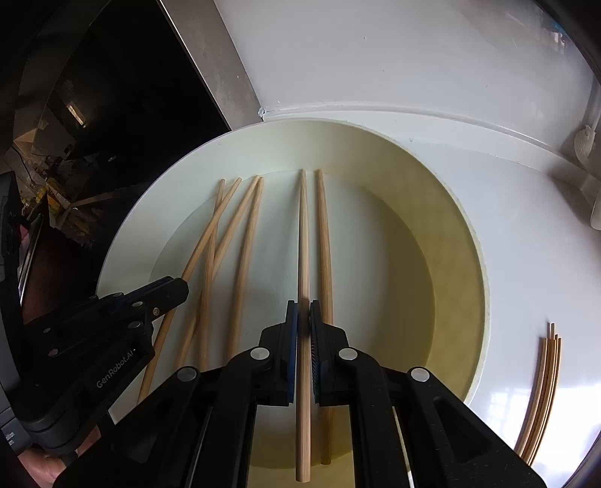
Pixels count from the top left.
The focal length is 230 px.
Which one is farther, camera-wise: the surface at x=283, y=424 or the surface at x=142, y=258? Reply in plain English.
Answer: The surface at x=142, y=258 lies farther out.
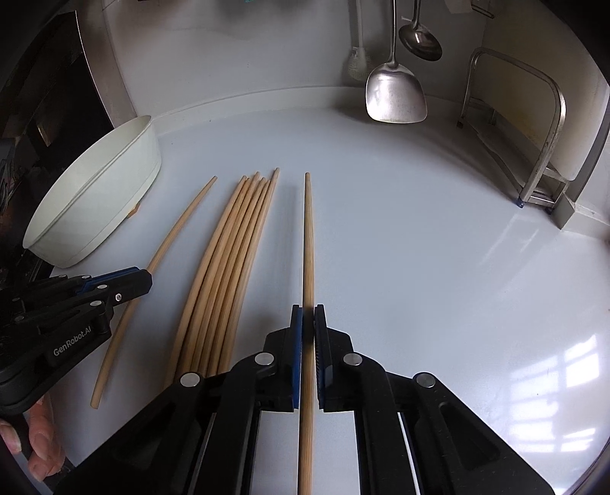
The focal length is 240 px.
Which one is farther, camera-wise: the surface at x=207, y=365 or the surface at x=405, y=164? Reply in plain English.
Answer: The surface at x=405, y=164 lies farther out.
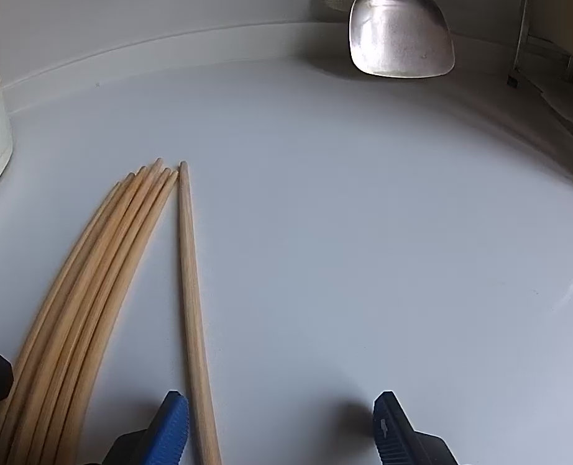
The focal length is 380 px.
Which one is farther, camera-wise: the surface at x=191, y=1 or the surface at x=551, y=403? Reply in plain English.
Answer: The surface at x=191, y=1 lies farther out.
